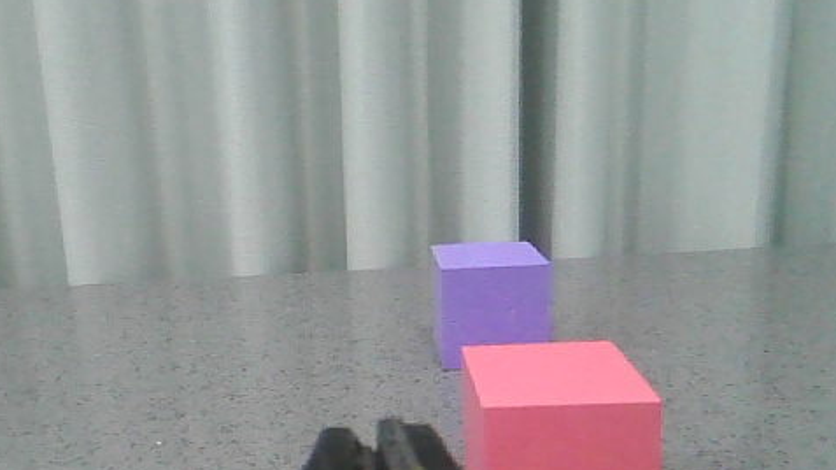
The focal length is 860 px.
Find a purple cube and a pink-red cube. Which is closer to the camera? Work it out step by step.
Purple cube: pixel (493, 302), depth ≈ 47.8 cm
Pink-red cube: pixel (563, 451), depth ≈ 29.1 cm
Depths: 29.1 < 47.8
Closer to the camera: pink-red cube
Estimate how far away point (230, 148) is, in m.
0.701
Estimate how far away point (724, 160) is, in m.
0.726
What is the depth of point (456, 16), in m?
0.693
